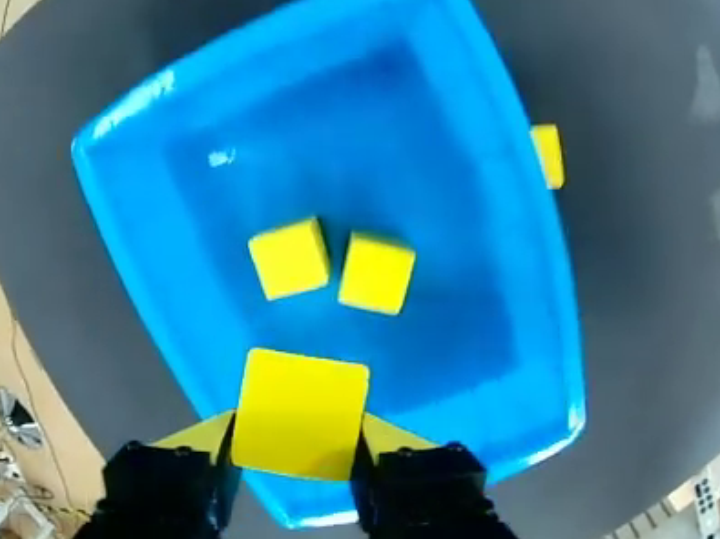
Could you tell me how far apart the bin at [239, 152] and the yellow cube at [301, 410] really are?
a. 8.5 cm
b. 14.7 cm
b.
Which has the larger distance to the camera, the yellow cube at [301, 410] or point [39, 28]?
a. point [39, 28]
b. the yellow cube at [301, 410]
a.
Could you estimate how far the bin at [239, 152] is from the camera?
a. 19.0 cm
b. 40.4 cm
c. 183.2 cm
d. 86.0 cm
a.
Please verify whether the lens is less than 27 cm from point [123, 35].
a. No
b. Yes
b.
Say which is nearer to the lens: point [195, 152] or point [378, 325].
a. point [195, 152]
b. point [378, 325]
a.
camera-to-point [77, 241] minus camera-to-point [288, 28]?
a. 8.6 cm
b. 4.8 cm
a.
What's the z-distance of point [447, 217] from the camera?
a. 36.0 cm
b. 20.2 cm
b.
